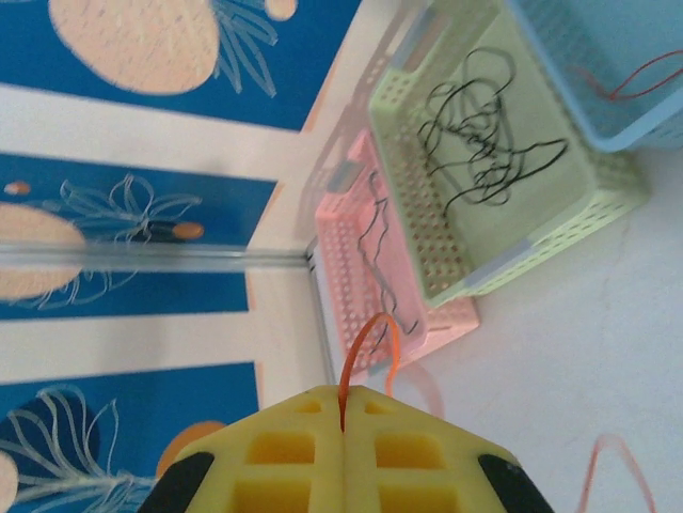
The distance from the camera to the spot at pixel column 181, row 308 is 864 mm.
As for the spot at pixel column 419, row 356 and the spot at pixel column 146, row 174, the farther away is the spot at pixel column 146, row 174.
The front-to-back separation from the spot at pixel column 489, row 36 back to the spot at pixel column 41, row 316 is 292 mm.
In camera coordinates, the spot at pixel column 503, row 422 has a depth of 440 mm.
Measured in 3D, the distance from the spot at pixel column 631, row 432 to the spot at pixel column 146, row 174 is 696 mm.
